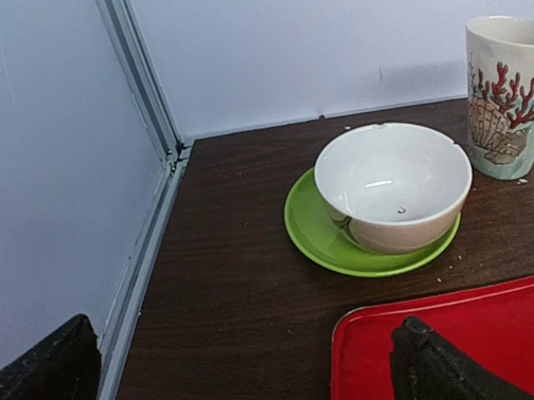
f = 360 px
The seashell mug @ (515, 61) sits 21.3 cm from the camera.
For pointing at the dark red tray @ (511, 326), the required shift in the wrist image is down.
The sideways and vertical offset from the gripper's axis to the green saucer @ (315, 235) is 5.8 cm to the right and 8.8 cm down.
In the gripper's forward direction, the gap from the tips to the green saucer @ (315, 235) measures 16.8 cm.
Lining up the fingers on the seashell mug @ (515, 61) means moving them 21.0 cm to the right and 6.6 cm up.
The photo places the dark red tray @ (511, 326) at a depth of 17.4 cm.
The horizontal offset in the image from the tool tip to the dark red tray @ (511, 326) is 18.1 cm to the right.
